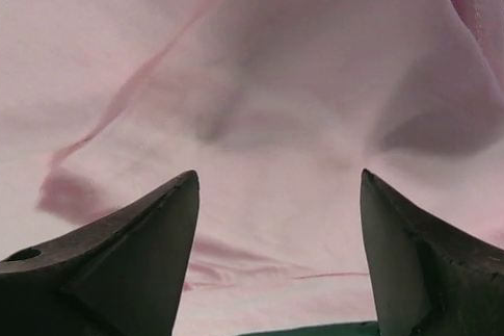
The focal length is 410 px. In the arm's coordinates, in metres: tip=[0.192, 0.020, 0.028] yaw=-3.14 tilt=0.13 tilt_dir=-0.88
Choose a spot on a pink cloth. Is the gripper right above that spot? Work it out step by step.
Pink cloth: at (277, 40)
Going straight down, the gripper lands at: (283, 144)
Gap right in the image ≈ 0.000 m
Gap up in the image ≈ 0.047 m
Image right, in the arm's axes = (cos(yaw), sin(yaw)) = (cos(-3.14), sin(-3.14)) = (-1.000, -0.002)
Image up, in the arm's axes = (-sin(yaw), cos(yaw)) = (0.002, -1.000)
Move = gap right × image right + gap up × image up = 0.000 × (-1.000, -0.002) + 0.047 × (0.002, -1.000) = (0.000, -0.047) m
Goal = tip + move = (0.192, 0.020) + (0.000, -0.047) = (0.192, -0.027) m
Length of the move = √(0.000² + (-0.047)²) = 0.047 m
Lined up (within 0.02 m)? 0.047 ≥ 0.02, so no
